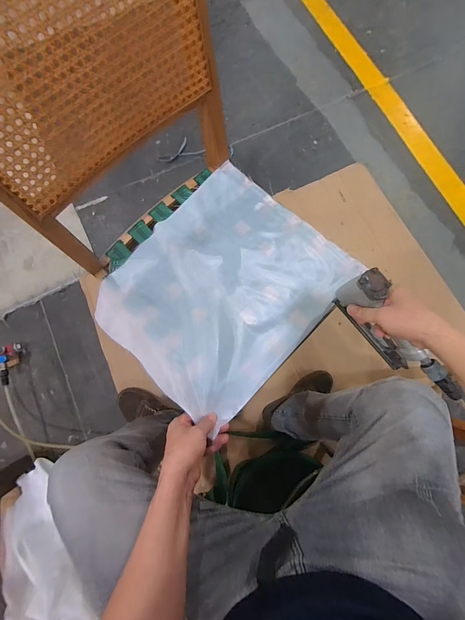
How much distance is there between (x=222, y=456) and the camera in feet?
2.983

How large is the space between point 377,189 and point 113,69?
1081mm

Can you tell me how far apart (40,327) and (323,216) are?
119.7 centimetres

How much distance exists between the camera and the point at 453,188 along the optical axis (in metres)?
1.110

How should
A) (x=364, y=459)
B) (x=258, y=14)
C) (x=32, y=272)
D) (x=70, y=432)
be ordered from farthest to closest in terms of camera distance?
1. (x=258, y=14)
2. (x=32, y=272)
3. (x=70, y=432)
4. (x=364, y=459)

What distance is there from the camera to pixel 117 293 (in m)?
0.583

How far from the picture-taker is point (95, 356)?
1.001 metres

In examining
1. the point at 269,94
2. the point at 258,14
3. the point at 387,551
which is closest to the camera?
the point at 387,551

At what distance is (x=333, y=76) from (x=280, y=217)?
1179 mm

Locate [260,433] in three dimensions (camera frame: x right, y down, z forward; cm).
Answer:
(9.1, 41.1, 92.3)

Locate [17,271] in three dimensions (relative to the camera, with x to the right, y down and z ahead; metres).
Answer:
(-0.860, -0.155, 1.044)

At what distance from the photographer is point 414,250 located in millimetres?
1069

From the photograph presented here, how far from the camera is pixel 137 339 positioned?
55.8 cm

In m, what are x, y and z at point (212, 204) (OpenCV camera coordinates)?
(-0.050, -0.249, 0.625)

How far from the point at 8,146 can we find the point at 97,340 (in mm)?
776

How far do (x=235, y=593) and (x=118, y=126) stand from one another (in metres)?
0.709

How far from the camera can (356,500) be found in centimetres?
43.2

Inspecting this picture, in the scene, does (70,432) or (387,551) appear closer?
(387,551)

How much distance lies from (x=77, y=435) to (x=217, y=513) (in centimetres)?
69.5

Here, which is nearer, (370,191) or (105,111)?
(105,111)

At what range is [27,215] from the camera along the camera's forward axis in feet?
1.339

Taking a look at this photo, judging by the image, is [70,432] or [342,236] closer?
[70,432]

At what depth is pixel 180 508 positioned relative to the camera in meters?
0.396
